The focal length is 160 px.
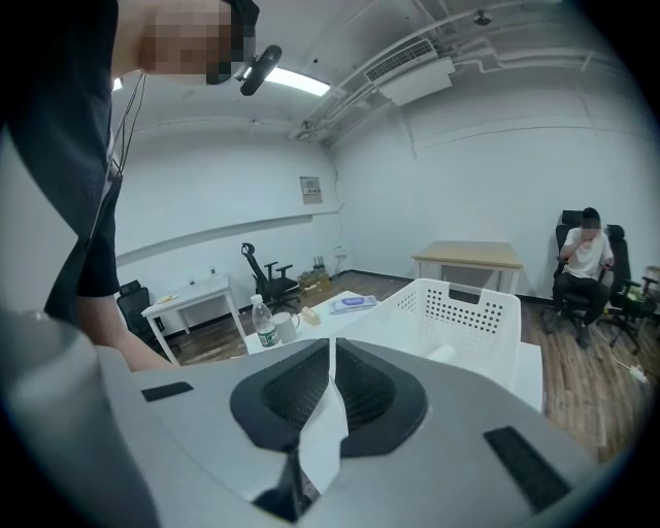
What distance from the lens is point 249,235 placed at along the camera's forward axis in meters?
2.461

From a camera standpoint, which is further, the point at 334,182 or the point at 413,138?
the point at 334,182

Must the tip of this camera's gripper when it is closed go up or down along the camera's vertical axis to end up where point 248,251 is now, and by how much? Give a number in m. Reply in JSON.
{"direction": "up", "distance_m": 0.225}

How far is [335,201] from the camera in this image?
3366mm

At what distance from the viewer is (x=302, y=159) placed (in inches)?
109.31

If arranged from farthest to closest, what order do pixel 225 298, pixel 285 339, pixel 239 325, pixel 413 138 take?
1. pixel 225 298
2. pixel 413 138
3. pixel 239 325
4. pixel 285 339

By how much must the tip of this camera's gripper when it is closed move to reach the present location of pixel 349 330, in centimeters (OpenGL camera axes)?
(3.9, -7.0, -16.7)

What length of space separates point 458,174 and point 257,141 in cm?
324.4

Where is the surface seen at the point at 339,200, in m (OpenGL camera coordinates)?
(0.180, 1.421, -3.364)

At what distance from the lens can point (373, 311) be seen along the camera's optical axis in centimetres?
30.9

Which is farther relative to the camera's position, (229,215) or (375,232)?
(375,232)

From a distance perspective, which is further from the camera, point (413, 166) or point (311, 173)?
point (311, 173)

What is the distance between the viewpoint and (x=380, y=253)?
9.737ft

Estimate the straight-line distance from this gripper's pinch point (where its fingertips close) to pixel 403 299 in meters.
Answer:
0.320

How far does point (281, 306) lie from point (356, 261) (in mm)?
1907

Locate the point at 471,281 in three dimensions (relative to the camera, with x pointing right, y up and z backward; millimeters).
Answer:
(1998, -248, -1781)

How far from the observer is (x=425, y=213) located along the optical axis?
2.116m

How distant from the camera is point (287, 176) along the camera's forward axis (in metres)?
2.654

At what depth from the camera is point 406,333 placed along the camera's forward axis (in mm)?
378

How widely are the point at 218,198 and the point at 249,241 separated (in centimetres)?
87.0

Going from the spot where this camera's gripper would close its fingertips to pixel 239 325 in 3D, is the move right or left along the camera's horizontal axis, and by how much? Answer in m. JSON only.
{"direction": "left", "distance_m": 1.047}

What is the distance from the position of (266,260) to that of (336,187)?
220.3cm

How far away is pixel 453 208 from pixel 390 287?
5.141 feet

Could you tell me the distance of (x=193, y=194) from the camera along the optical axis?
5.887ft

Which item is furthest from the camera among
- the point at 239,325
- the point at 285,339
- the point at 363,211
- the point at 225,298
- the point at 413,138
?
the point at 363,211

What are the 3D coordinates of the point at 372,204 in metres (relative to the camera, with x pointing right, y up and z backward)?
(0.768, 1.106, -2.771)

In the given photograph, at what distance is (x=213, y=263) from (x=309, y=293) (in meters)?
1.736
